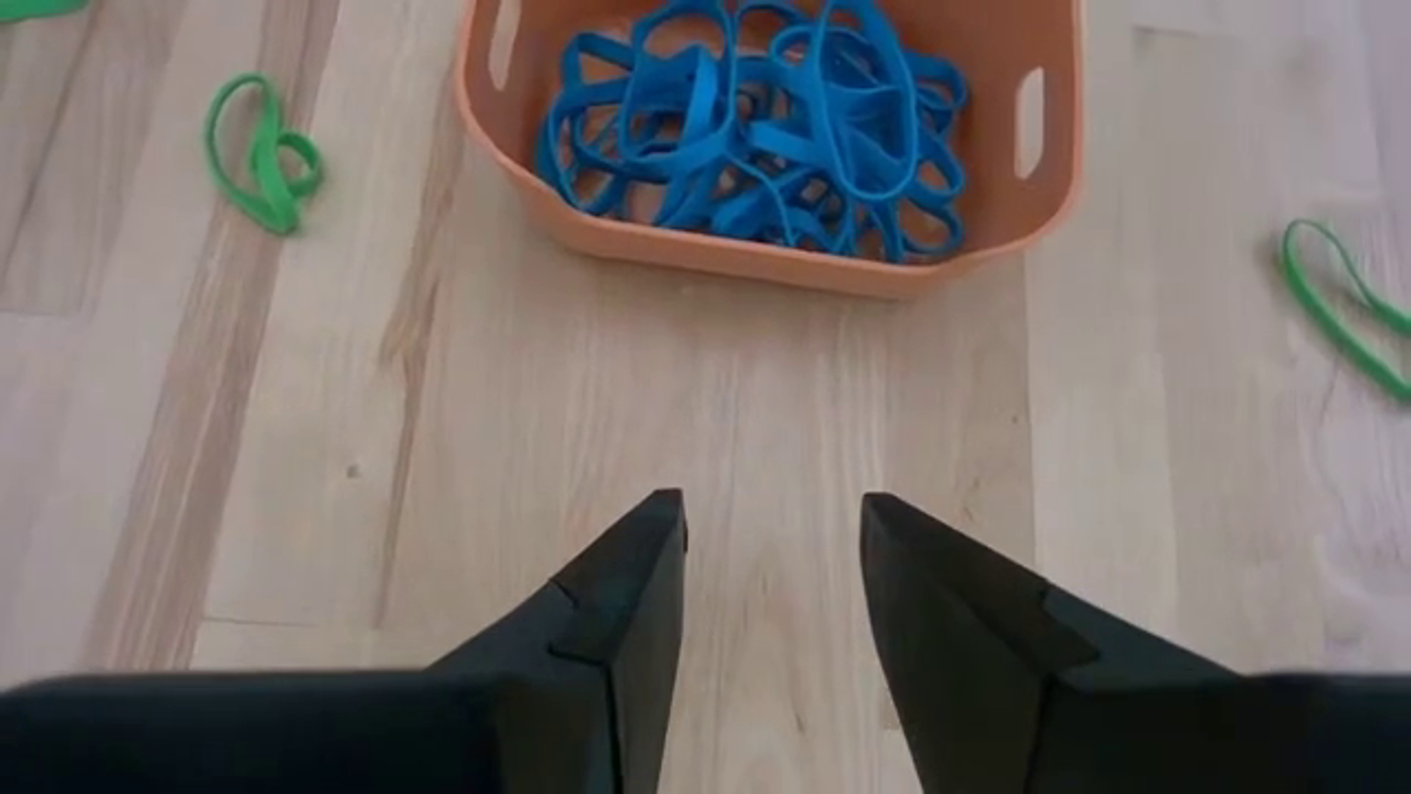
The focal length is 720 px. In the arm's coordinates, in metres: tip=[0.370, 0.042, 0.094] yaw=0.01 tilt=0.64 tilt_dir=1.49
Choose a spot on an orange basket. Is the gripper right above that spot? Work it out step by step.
Orange basket: pixel (1006, 40)
Where the gripper would land: (721, 558)
Offset right in the picture ~ 0.084 m
Offset up in the picture ~ 0.150 m
Picture right, in the arm's axes = (cos(yaw), sin(yaw)) = (cos(0.01), sin(0.01)) = (1.000, 0.010)
Picture up, in the arm's axes = (-sin(yaw), cos(yaw)) = (-0.010, 1.000)
Move = offset right * picture right + offset up * picture up = 0.084 * (1.000, 0.010) + 0.150 * (-0.010, 1.000) = (0.083, 0.151) m
New position = tip + move = (0.370, 0.042) + (0.083, 0.151) = (0.453, 0.193) m
Length of the move = sqrt(0.083**2 + 0.151**2) = 0.172 m
Lined up (within 0.02 m)? 0.172 >= 0.02, so no
